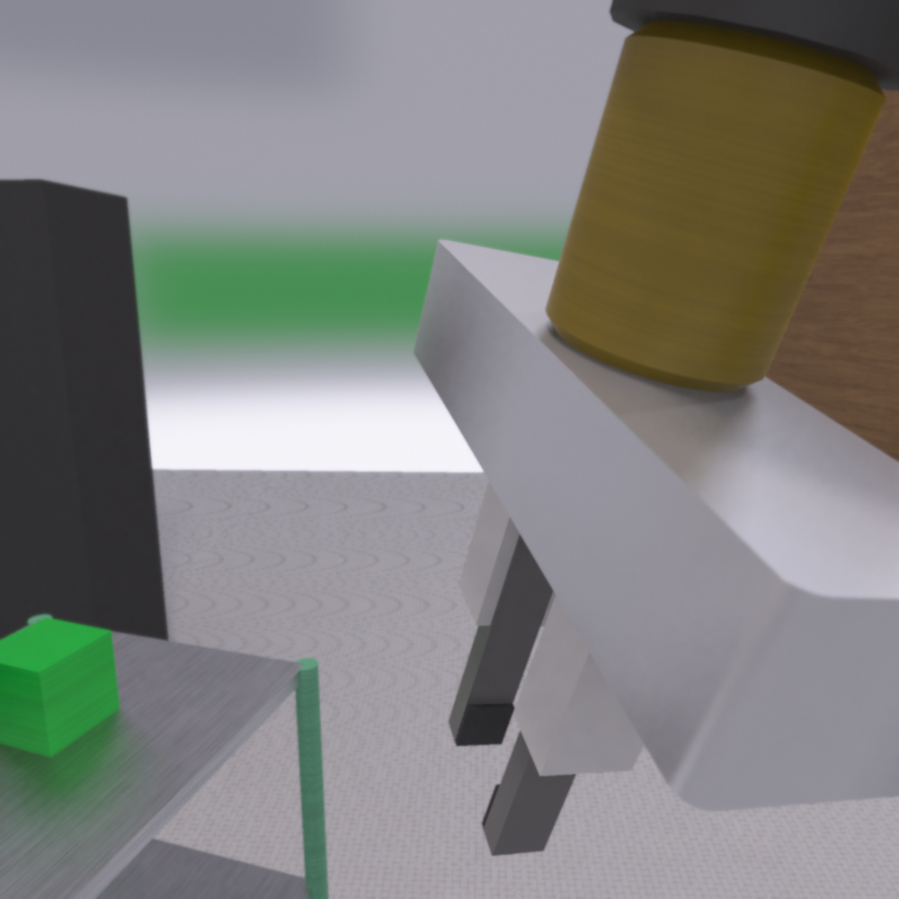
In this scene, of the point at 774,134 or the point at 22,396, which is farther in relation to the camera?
the point at 22,396

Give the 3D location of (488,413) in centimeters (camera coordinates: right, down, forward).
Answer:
(0.8, -0.8, 16.4)

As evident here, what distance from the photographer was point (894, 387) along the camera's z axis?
13.751 ft

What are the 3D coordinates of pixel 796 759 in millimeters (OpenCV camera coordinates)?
(42, 38, 93)

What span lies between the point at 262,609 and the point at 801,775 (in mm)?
2799

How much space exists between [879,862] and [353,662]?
1.445 meters

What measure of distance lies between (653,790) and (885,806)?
1.700ft

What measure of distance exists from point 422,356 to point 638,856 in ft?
5.495

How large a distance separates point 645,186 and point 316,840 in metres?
0.563

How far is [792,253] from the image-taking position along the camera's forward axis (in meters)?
0.127

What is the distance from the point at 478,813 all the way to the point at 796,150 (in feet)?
5.953

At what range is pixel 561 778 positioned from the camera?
17.9 cm

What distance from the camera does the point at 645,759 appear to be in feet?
6.237

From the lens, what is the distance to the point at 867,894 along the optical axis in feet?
4.886

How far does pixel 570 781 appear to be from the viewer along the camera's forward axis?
0.590 ft

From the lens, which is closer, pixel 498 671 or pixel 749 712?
pixel 749 712

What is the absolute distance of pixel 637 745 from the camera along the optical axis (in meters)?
0.162

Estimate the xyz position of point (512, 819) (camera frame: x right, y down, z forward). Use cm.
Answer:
(1.5, 8.8, 18.1)

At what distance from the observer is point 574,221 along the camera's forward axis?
142 mm

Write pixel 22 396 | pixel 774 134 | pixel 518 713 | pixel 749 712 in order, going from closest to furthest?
1. pixel 749 712
2. pixel 774 134
3. pixel 518 713
4. pixel 22 396

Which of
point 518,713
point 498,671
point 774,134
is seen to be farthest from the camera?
point 498,671

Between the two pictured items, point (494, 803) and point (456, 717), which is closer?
point (494, 803)

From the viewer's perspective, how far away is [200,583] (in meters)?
2.977
